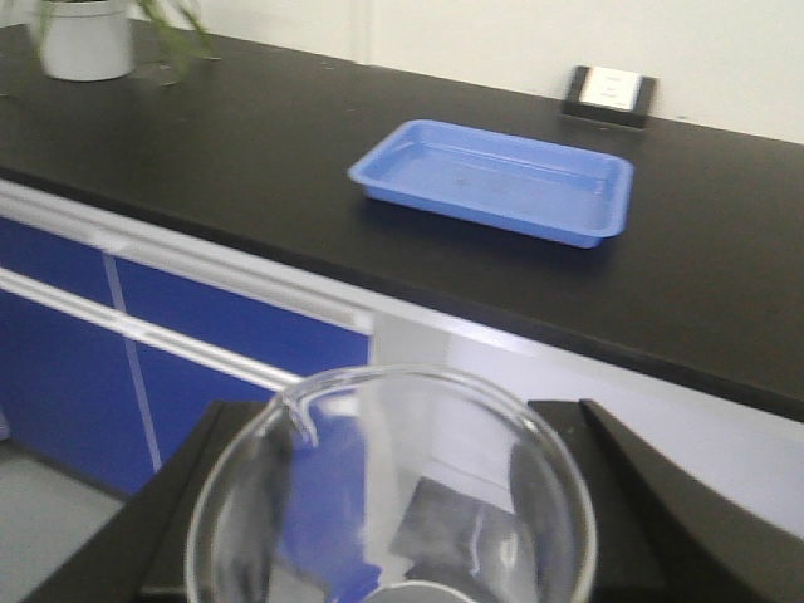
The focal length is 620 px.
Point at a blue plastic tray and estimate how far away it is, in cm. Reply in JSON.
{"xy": [559, 194], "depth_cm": 83.2}
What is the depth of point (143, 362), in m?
0.939
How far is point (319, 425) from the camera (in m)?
0.116
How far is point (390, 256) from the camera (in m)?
0.665
